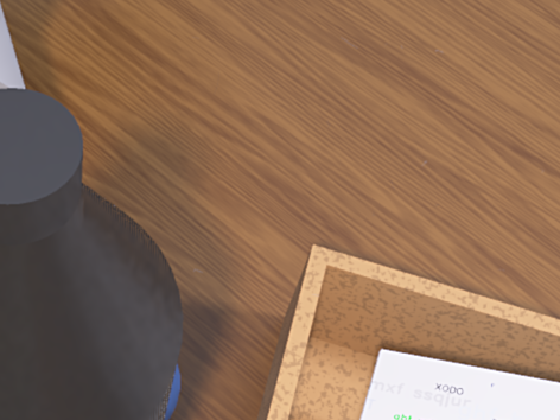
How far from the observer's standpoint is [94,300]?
9.47 inches

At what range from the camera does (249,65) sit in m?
0.647

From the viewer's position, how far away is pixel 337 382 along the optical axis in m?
0.537

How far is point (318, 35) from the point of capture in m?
0.671

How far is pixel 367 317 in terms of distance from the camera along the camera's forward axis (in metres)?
0.519

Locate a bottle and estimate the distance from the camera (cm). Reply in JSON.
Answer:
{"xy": [18, 312], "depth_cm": 23.0}

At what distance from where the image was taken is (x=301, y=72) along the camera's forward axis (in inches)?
25.64

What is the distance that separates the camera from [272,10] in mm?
676
